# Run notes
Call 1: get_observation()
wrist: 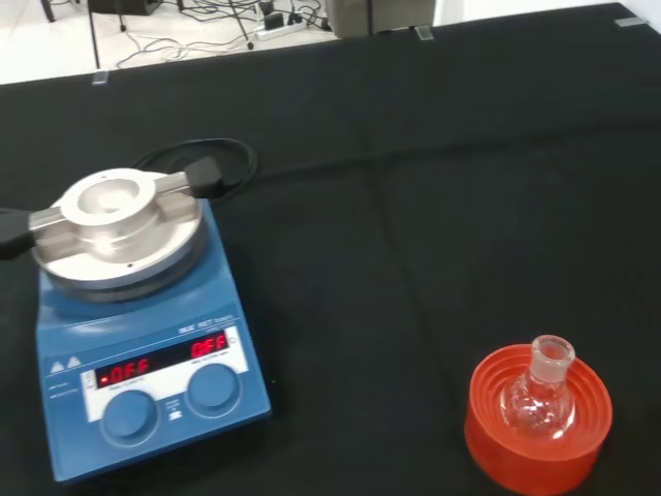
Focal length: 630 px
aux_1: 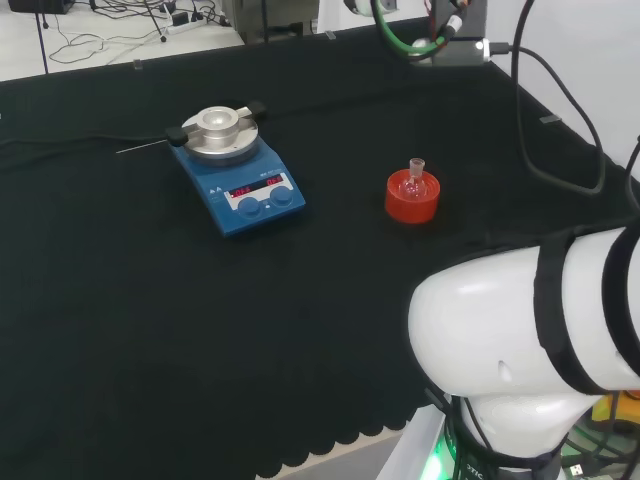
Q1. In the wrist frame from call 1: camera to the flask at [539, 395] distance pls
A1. Estimated at 430 mm.

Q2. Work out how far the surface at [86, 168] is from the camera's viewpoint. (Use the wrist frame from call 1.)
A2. That's 772 mm.

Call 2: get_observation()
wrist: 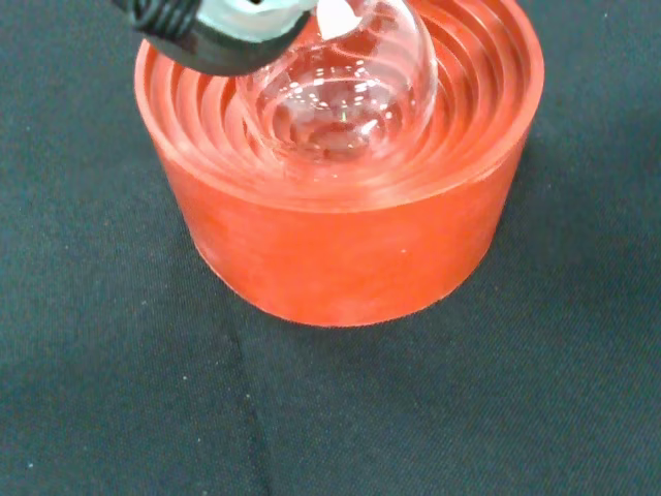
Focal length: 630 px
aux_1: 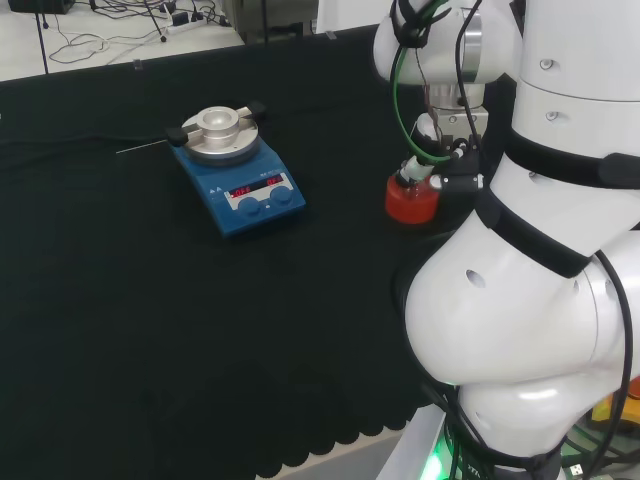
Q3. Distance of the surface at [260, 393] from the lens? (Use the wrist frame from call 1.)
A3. Approximately 483 mm.

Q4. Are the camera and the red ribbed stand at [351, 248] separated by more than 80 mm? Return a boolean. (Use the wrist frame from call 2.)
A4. true

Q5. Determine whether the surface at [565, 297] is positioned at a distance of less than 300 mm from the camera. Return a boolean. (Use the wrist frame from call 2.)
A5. true

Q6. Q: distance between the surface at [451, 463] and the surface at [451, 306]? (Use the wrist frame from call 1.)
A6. Looks like 154 mm.

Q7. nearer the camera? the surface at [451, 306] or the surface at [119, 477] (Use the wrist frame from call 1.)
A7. The surface at [119, 477], I think.

